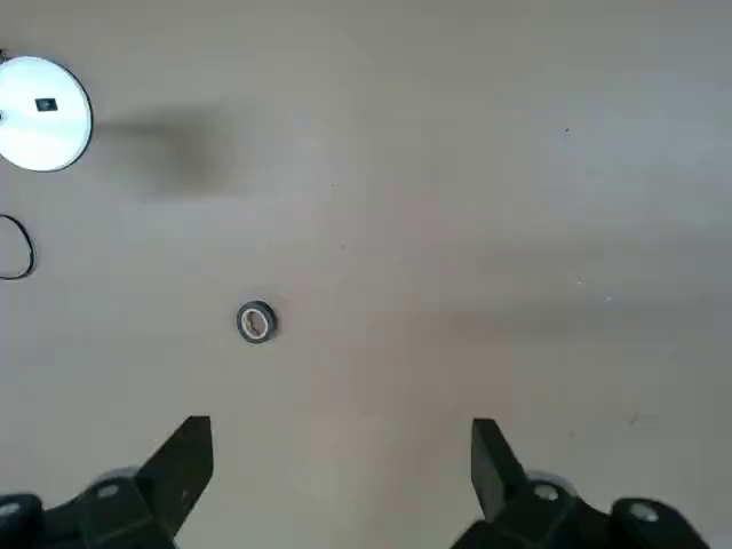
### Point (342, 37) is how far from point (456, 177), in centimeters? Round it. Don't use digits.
twenty-two centimetres

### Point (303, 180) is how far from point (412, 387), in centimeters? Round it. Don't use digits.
thirty-one centimetres

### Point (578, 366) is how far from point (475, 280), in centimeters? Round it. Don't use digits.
eighteen centimetres

